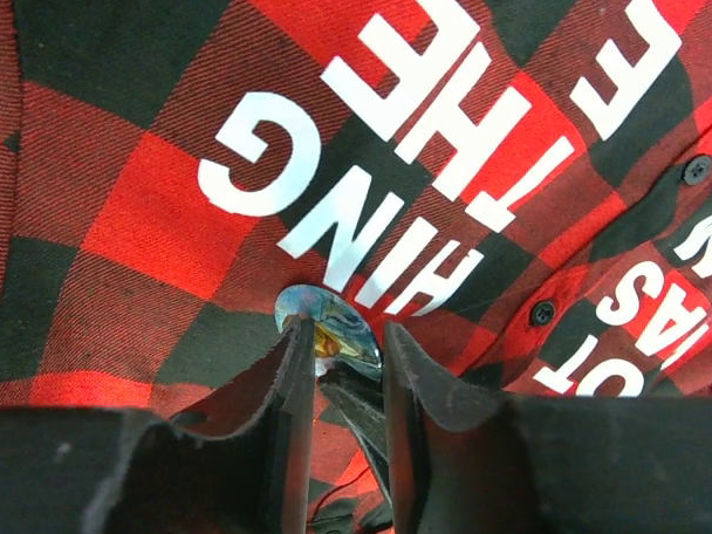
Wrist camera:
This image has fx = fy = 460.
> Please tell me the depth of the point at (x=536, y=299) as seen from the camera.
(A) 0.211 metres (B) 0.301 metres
A
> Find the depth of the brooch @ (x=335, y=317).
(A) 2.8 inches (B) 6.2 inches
B
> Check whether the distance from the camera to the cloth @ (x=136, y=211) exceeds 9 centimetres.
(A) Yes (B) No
A
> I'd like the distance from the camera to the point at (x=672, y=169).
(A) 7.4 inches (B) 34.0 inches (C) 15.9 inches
A
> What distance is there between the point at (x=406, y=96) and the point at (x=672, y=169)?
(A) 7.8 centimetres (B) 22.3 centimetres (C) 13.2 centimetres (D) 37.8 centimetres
C
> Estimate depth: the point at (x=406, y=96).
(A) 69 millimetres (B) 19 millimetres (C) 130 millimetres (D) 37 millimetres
C
